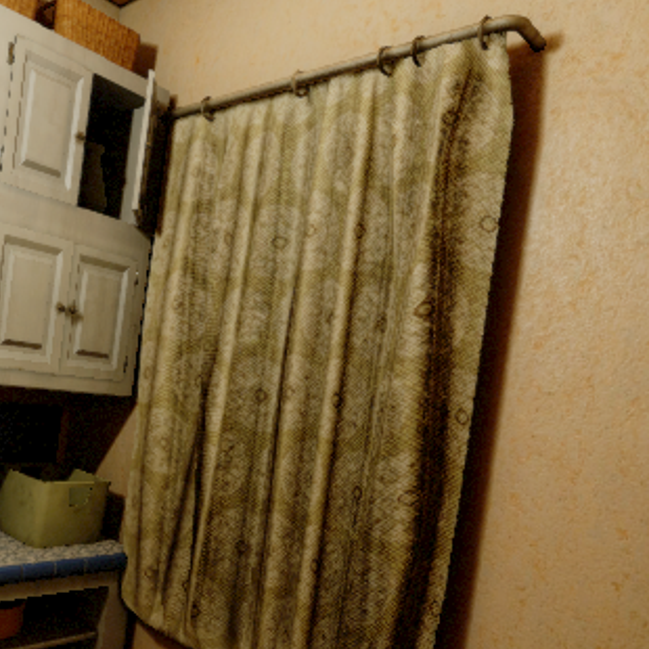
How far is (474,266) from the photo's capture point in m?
1.58

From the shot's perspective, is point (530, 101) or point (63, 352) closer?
point (530, 101)

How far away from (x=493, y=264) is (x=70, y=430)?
190cm

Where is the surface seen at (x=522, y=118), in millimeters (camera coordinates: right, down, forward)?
(449, -464, 1697)

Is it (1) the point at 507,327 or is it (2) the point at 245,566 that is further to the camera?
(2) the point at 245,566

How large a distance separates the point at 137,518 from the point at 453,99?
1586 mm

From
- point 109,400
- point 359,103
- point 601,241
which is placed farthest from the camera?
point 109,400

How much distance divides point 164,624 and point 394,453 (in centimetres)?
106

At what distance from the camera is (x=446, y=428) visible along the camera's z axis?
5.07 feet

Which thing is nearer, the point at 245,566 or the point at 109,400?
the point at 245,566

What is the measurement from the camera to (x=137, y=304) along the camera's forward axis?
2430 mm

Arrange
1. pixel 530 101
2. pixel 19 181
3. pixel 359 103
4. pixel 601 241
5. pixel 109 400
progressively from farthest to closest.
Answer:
pixel 109 400
pixel 19 181
pixel 359 103
pixel 530 101
pixel 601 241

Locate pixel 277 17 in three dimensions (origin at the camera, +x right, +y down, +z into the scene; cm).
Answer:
(-17, -96, 228)

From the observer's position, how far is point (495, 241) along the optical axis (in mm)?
1589

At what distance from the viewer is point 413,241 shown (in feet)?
5.37

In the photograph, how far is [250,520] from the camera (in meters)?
1.92

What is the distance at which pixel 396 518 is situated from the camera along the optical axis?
155 centimetres

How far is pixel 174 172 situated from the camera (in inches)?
91.5

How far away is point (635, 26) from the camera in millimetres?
1577

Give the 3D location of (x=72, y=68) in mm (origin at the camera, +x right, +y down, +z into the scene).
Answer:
(-820, -807, 2211)

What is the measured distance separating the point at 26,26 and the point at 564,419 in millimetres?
1905

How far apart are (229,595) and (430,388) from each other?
900mm

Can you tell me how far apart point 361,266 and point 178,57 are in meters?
1.33
